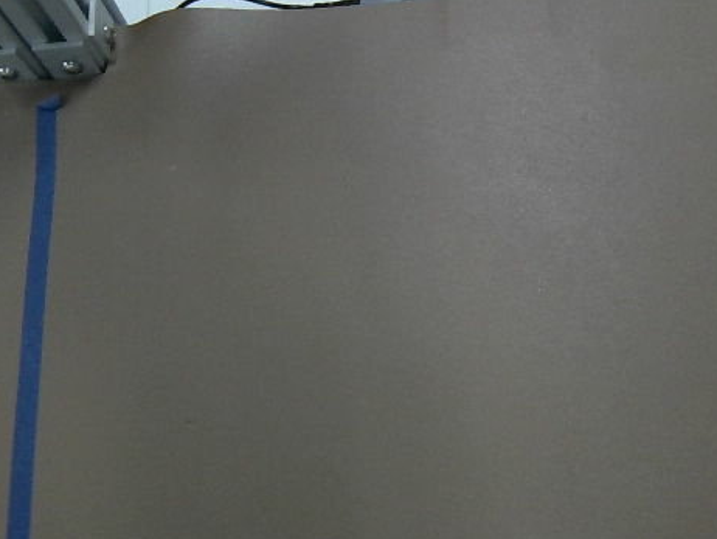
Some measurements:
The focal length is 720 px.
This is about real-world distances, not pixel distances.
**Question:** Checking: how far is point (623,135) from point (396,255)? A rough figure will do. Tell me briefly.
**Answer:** ~131 millimetres

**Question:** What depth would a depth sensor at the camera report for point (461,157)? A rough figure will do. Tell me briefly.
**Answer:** Its depth is about 370 millimetres.

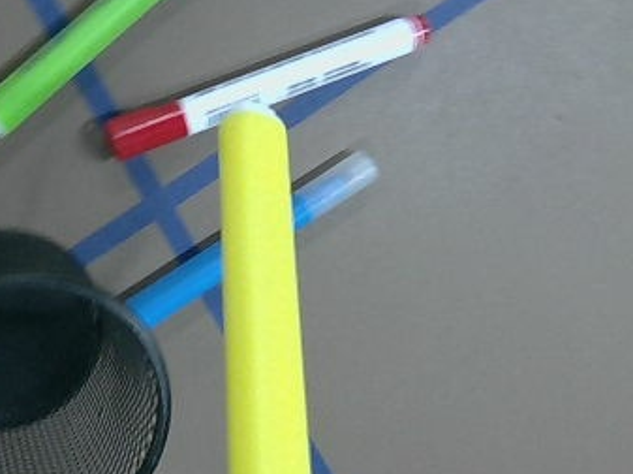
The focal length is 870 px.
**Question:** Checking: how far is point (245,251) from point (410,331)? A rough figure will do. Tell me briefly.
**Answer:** ~260 millimetres

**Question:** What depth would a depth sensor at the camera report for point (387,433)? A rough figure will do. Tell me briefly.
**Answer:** Its depth is about 427 millimetres.

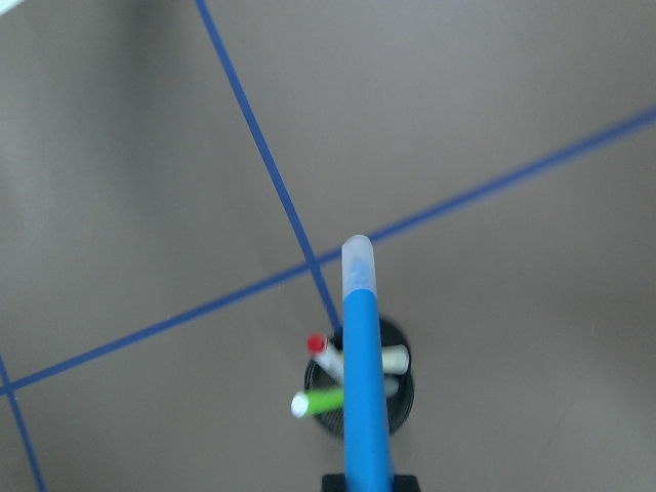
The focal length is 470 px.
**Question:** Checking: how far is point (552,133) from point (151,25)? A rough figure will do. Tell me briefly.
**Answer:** ~476 millimetres

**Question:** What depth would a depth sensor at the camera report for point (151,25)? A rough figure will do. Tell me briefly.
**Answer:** Its depth is about 569 millimetres.

